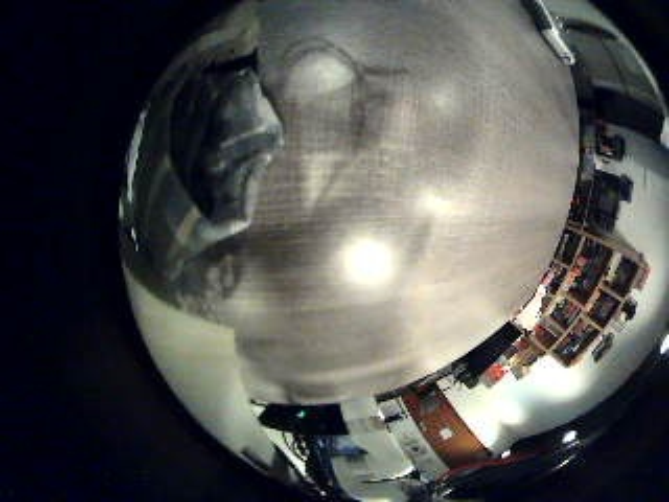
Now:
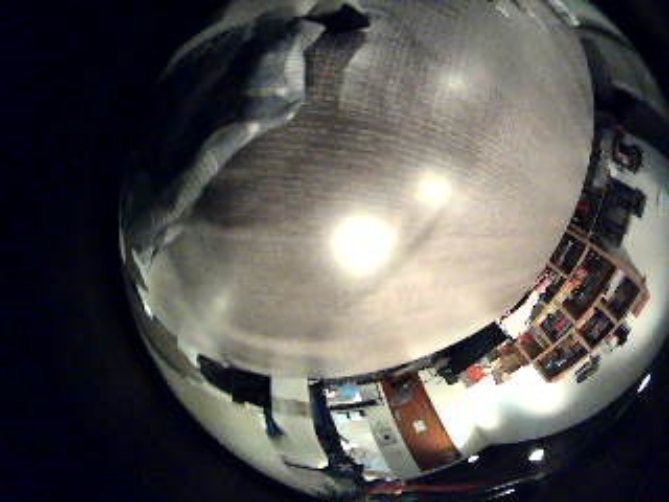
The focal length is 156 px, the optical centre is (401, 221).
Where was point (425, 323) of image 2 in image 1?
[489, 314]
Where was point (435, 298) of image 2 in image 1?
[499, 295]
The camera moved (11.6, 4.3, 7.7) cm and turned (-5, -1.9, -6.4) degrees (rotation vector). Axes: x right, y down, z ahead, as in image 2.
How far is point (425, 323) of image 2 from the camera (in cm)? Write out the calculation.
In image 1: (489, 314)
Lens distortion: too large to triangulate
Depth ≈ 15.8 cm
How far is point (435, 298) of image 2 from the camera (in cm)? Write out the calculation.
In image 1: (499, 295)
Lens distortion: too large to triangulate
Depth ≈ 13.8 cm
